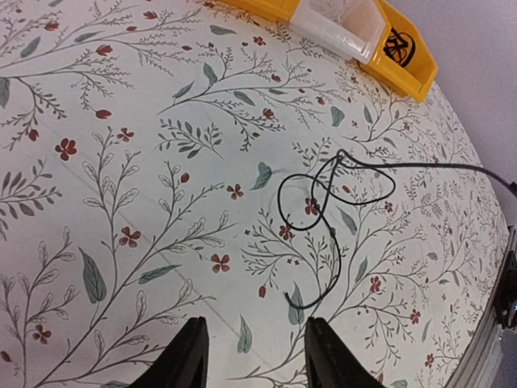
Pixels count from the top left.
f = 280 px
Q: Give the sideways, vertical and forward/back distances from the fingertips to the end yellow bin at <412, 80>.
1) 0.23 metres to the right / 0.09 metres down / 0.32 metres forward
2) 0.23 metres to the left / 0.09 metres down / 0.32 metres forward
3) 0.23 metres to the left / 0.09 metres up / 0.32 metres forward
4) 0.23 metres to the right / 0.09 metres up / 0.32 metres forward
A: 4)
Q: What two moves in the plane at right angles to the fingers would put the TCP in line with the floral cloth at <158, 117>?
1) 0.08 metres to the left / 0.05 metres up
2) 0.08 metres to the left / 0.05 metres down
3) 0.08 metres to the right / 0.05 metres up
4) 0.08 metres to the right / 0.05 metres down
A: 1)
Q: How far does the hand have to reach forward to get level with the floral cloth?
1) 0.14 metres
2) 0.03 metres
3) 0.07 metres
A: 1)
